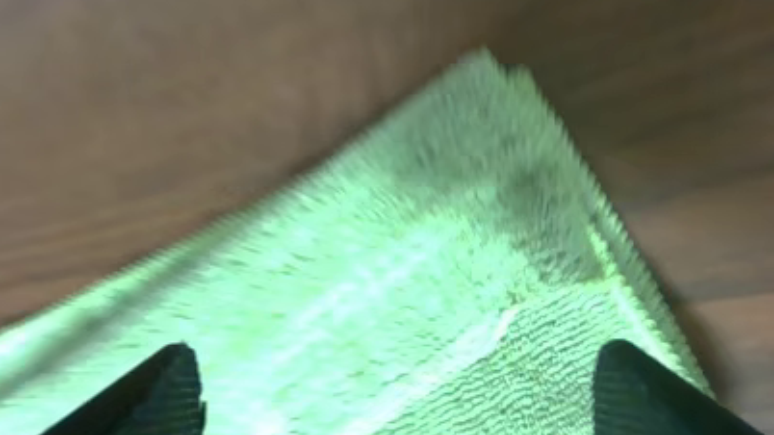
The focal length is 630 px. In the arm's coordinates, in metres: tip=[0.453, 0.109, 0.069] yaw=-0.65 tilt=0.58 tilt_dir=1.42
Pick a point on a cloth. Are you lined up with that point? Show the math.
Cloth: at (397, 307)
Where the gripper would land: (477, 311)
Gap right in the image ≈ -0.022 m
Gap up in the image ≈ -0.001 m
Image right, in the arm's axes = (cos(yaw), sin(yaw)) = (cos(-0.65), sin(-0.65)) = (0.796, -0.605)
Image up, in the arm's axes = (-sin(yaw), cos(yaw)) = (0.605, 0.796)
Move = gap right * image right + gap up * image up = -0.022 * (0.796, -0.605) + (-0.001) * (0.605, 0.796) = (-0.018, 0.013) m
New position = tip + move = (0.453, 0.109) + (-0.018, 0.013) = (0.435, 0.122) m
Distance to move = sqrt((-0.018)^2 + 0.013^2) = 0.022 m
Lined up (within 0.02 m)? 0.022 >= 0.02, so no
